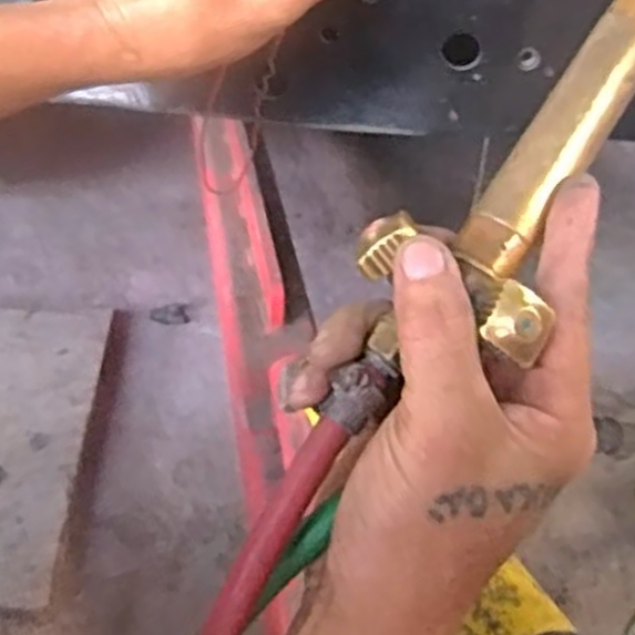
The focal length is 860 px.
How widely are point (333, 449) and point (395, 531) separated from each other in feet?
0.124

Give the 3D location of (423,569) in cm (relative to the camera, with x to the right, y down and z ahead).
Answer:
(3.2, 7.1, 26.4)

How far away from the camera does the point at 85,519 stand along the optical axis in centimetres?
101.1

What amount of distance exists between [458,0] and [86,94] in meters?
0.217

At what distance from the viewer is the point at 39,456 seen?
101.4 centimetres

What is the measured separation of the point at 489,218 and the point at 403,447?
0.090m

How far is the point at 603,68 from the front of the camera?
0.310 metres

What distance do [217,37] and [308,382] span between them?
0.159 meters

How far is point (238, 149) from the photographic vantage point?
1216 millimetres

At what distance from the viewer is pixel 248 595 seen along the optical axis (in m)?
0.287

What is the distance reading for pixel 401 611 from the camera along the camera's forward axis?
26.8cm

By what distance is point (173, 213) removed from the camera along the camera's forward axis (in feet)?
4.712

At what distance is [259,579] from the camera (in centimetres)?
28.8

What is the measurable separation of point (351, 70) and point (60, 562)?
69.9 cm

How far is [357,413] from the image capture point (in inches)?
11.48

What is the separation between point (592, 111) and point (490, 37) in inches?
5.08

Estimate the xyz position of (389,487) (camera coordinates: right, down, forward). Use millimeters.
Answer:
(22, 48, 265)

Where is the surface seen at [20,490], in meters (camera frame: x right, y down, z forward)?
(-0.314, 0.176, 0.982)
